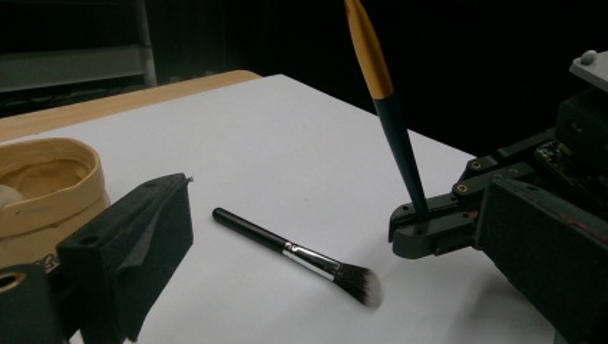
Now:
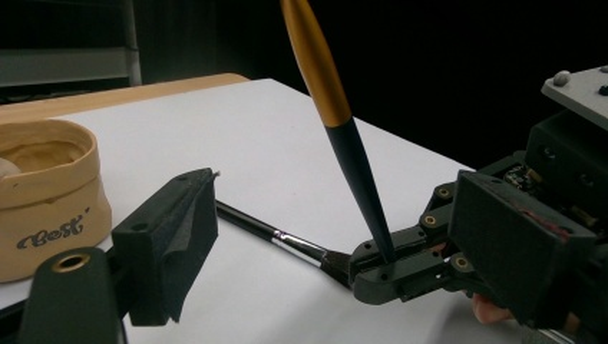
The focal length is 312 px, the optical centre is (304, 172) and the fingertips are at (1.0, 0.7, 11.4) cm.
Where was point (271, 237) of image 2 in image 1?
[282, 249]
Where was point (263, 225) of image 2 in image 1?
[273, 237]
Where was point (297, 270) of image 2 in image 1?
[309, 284]
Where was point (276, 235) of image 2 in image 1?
[287, 247]
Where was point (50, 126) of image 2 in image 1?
[55, 145]
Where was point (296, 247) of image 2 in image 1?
[308, 260]
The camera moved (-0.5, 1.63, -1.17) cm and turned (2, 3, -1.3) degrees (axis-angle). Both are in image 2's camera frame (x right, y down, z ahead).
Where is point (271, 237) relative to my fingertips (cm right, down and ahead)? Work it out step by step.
Same point in image 1: (282, 249)
Lens distortion: small
Corrected for the turn = (282, 249) rotated by (-2, -3, 1.3) degrees = (263, 260)
Disparity in y = 260 − 237 = 23 px
Pixels from centre = 260 − 172 = 88 px
Depth = (focal length × move down − pixels from centre × move ahead) / disparity = (312 × 1.63 − 88 × (-1.17)) / 23 = (508.56 − (-102.96)) / 23 = 611.52 / 23 = 26.6 cm
Right of the camera = (x − centre x) × depth / focal length = (271 − 304) × 26.6 / 312 = -2.8 cm
Down from the camera = (y − centre y) × depth / focal length = (237 − 172) × 26.6 / 312 = 5.5 cm
Offset = (right, down, depth) − fingertips = (-2.8, 5.5, 26.6) − (1.0, 0.7, 11.4) = (-3.8, 4.8, 15.2) cm
Between the fingers? no
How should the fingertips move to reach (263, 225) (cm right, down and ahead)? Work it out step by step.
Same point in image 1: (273, 237)
Lens distortion: small
Corrected for the turn = (273, 237) rotated by (-2, -3, 1.3) degrees = (254, 248)
Disparity in y = 248 − 225 = 23 px
Pixels from centre = 248 − 172 = 76 px
Depth = (focal length × move down − pixels from centre × move ahead) / disparity = (312 × 1.63 − 76 × (-1.17)) / 23 = (508.56 − (-88.92)) / 23 = 597.48 / 23 = 26.0 cm
Right of the camera = (x − centre x) × depth / focal length = (263 − 304) × 26.0 / 312 = -3.4 cm
Down from the camera = (y − centre y) × depth / focal length = (225 − 172) × 26.0 / 312 = 4.4 cm
Offset = (right, down, depth) − fingertips = (-3.4, 4.4, 26.0) − (1.0, 0.7, 11.4) = (-4.4, 3.7, 14.6) cm
Between the fingers? no
